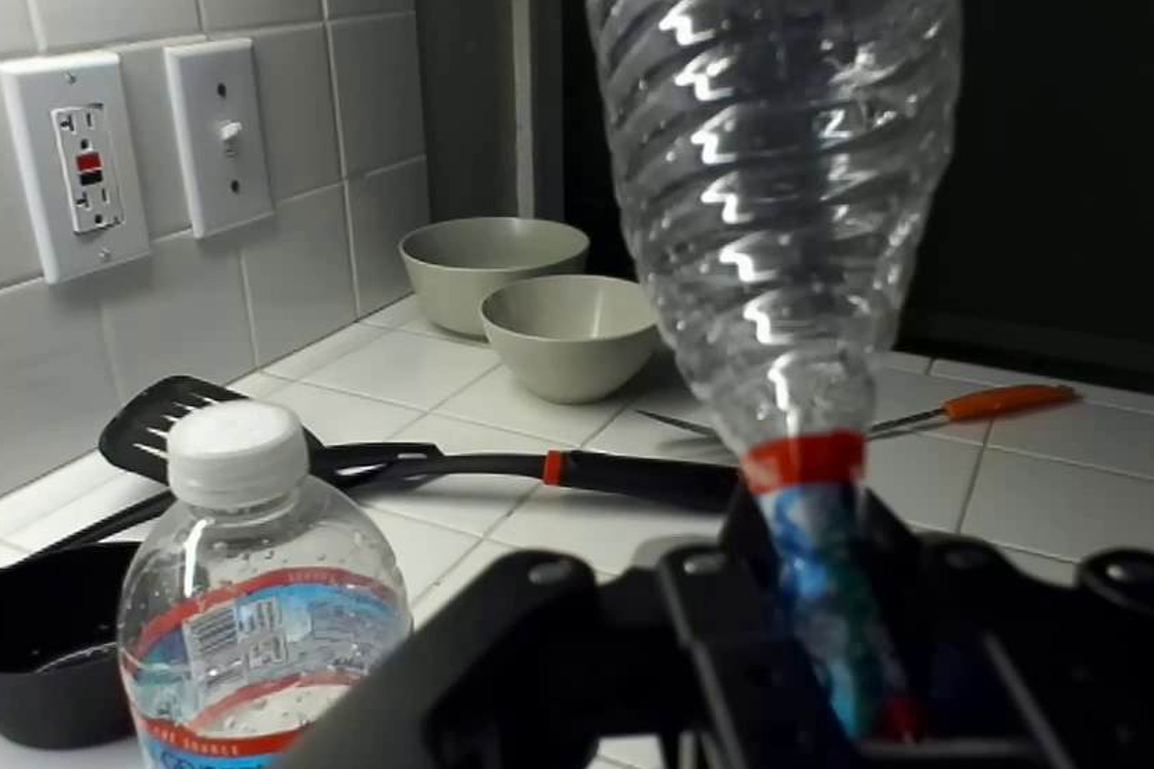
Side to side, the width of the white cap @ (237, 447) is about 2.8 cm.
